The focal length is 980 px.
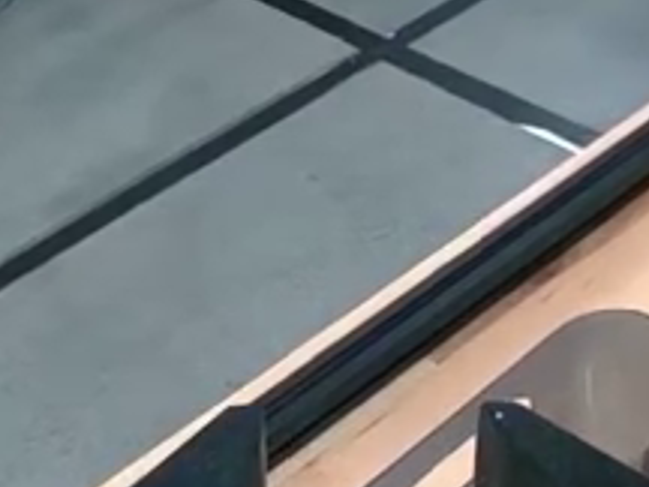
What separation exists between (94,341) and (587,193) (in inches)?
56.85

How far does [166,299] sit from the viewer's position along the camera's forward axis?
1.832 meters

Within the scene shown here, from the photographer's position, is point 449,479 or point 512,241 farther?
point 512,241

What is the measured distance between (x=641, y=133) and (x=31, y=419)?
1.388 metres

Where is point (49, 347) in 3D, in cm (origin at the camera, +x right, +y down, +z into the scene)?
(-51.4, 19.4, 178.9)

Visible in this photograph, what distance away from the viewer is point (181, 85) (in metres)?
2.441

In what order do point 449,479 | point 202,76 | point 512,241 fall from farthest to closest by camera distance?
point 202,76 > point 512,241 > point 449,479

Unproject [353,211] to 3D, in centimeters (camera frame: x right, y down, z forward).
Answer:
(5.3, -6.0, 192.8)

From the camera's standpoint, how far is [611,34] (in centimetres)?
224.8

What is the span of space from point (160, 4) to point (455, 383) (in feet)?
8.435

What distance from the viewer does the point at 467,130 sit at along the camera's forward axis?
6.765 feet

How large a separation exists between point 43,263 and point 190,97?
611 mm

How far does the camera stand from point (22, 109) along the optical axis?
8.193 ft

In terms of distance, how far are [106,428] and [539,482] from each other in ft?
5.241

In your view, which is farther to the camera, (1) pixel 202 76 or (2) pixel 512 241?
(1) pixel 202 76

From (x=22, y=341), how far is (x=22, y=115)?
85.2cm

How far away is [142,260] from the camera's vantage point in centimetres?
193.5

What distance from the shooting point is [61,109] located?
2.460 metres

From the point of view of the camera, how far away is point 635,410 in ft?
1.040

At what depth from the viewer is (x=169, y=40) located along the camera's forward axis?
8.648ft

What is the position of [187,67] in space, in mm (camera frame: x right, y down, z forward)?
(-354, -448, 2502)

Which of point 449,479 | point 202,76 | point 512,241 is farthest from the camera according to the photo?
point 202,76
